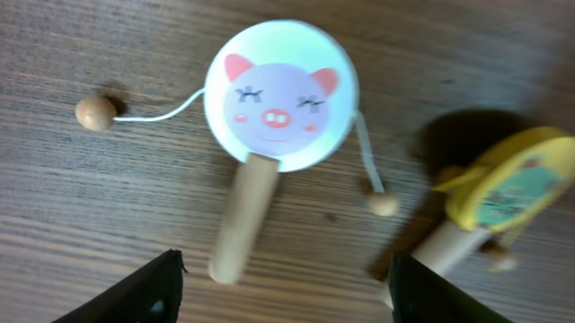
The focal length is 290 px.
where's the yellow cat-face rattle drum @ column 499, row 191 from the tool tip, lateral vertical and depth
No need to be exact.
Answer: right by 79 millimetres / up by 15 millimetres / forward by 21 millimetres
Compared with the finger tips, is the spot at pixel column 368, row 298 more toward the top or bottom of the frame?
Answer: bottom
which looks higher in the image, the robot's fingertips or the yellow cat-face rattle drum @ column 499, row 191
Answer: the yellow cat-face rattle drum @ column 499, row 191
